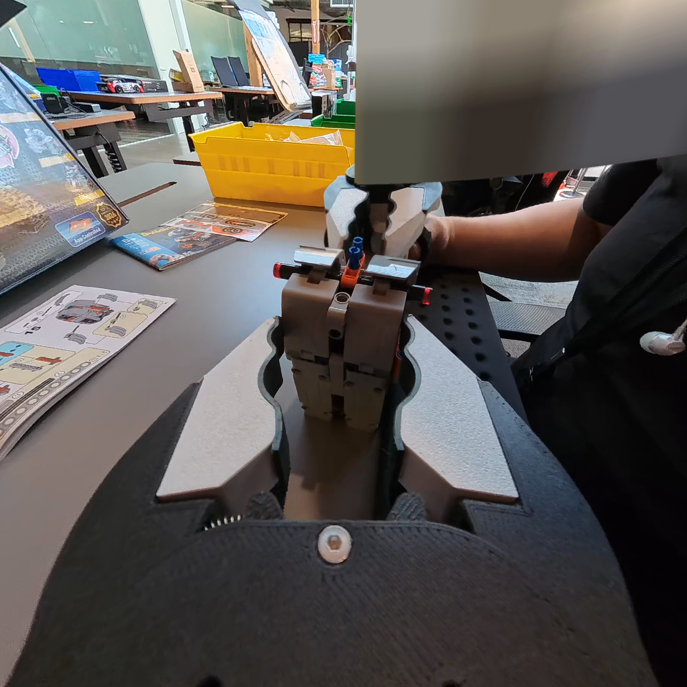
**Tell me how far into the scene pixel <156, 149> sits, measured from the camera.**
Around 417.9 centimetres.

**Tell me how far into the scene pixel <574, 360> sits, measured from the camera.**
Around 21.9 centimetres.

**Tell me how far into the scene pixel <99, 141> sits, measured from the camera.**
Around 171.4 centimetres.

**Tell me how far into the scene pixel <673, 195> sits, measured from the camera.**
Around 18.4 centimetres.

